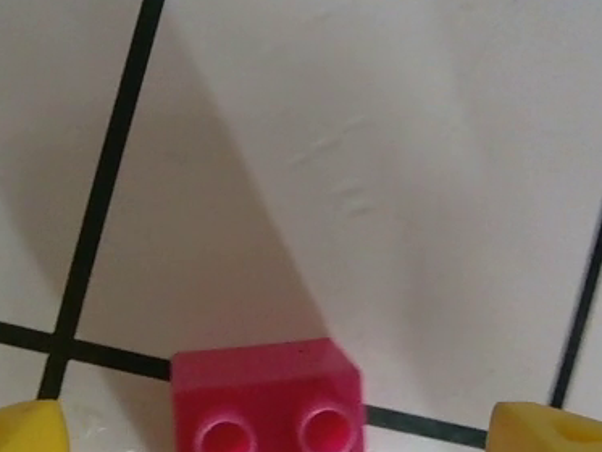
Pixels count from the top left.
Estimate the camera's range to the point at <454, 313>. 13.0 cm.
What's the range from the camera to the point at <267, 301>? 12.2 cm.
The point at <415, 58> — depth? 12.4 cm.
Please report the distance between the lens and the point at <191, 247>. 11.9 cm.
